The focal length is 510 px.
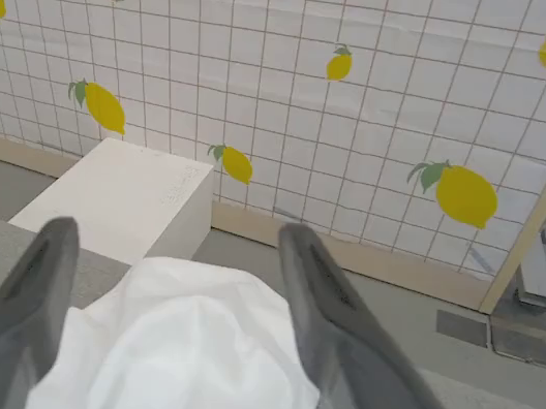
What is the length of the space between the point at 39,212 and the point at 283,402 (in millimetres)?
581

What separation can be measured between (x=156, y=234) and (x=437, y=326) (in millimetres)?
449

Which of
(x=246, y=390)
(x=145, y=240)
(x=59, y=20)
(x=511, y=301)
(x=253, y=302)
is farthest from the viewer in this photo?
(x=511, y=301)

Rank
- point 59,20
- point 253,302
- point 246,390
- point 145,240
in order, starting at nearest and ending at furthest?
1. point 246,390
2. point 253,302
3. point 145,240
4. point 59,20

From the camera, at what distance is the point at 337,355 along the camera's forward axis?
85 millimetres

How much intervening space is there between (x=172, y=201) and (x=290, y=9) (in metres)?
0.324

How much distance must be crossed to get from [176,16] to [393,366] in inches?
29.07

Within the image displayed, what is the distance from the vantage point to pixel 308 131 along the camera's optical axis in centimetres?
78.7

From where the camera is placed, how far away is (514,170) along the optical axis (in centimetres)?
73.9

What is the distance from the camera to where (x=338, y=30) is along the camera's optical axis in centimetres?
69.1

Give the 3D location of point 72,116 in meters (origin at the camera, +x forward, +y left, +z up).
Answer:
(0.900, 0.367, 0.165)

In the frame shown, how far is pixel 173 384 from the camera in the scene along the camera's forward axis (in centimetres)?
26.9

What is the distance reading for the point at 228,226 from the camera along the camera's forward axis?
940 mm

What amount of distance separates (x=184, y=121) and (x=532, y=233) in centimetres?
52.3

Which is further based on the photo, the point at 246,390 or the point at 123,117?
the point at 123,117

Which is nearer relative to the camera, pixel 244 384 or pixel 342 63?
pixel 244 384

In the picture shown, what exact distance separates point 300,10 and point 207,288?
0.480m

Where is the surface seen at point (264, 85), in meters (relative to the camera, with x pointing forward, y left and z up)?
(0.763, 0.012, 0.176)

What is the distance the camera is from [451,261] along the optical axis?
848mm

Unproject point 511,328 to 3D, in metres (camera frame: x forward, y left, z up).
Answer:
(0.862, -0.351, -0.186)

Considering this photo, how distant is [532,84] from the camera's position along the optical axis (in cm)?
67.2

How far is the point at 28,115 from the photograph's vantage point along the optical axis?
3.055ft

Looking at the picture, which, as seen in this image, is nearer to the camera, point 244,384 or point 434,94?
point 244,384
